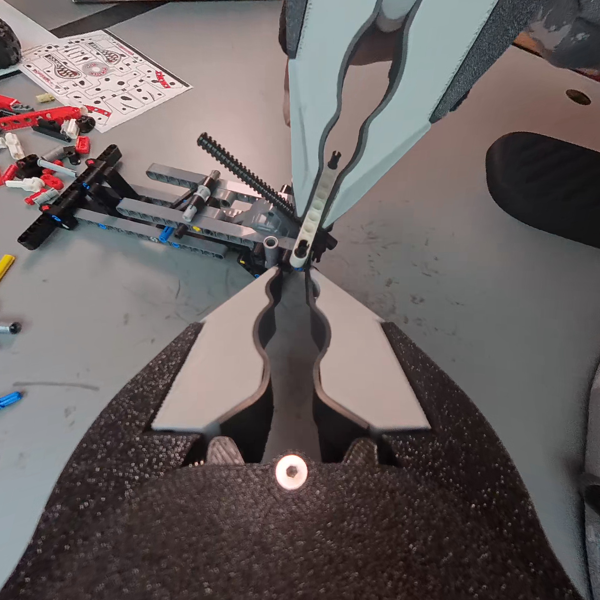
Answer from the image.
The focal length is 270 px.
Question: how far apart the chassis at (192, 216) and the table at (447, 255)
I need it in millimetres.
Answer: 202

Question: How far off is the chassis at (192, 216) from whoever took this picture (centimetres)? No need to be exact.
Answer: 15

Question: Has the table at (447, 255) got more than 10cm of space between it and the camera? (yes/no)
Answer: yes

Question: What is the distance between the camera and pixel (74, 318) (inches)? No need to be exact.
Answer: 7

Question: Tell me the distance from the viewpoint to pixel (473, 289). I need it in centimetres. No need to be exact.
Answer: 22

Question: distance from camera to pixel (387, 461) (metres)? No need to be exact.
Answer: 0.06

